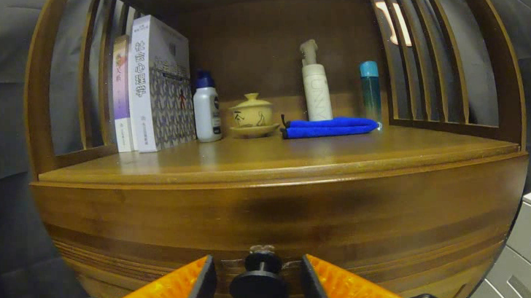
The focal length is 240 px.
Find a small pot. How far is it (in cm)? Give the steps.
Position in the image: (251, 113)
Edge pixels: (230, 110), (271, 110)
Size in pixels = 271 − 230 = 41 px
Real size ≈ 6.6 cm
Distance = focal length × real size ÷ size in pixels = 240 × 6.6 ÷ 41 = 38.6 cm
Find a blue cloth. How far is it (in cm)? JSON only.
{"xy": [341, 125], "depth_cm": 32.7}
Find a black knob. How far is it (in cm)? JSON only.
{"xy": [257, 288], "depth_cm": 12.1}
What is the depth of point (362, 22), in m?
0.423
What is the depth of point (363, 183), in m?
0.150
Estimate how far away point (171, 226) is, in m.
0.167
